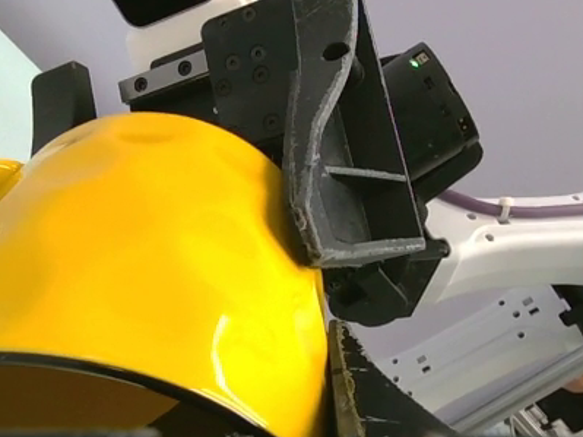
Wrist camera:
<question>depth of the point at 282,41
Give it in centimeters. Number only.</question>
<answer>21.2</answer>
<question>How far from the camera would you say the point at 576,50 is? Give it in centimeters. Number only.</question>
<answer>69.6</answer>
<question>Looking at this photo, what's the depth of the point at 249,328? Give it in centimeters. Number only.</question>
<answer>9.5</answer>
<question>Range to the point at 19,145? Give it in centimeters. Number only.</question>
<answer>65.4</answer>
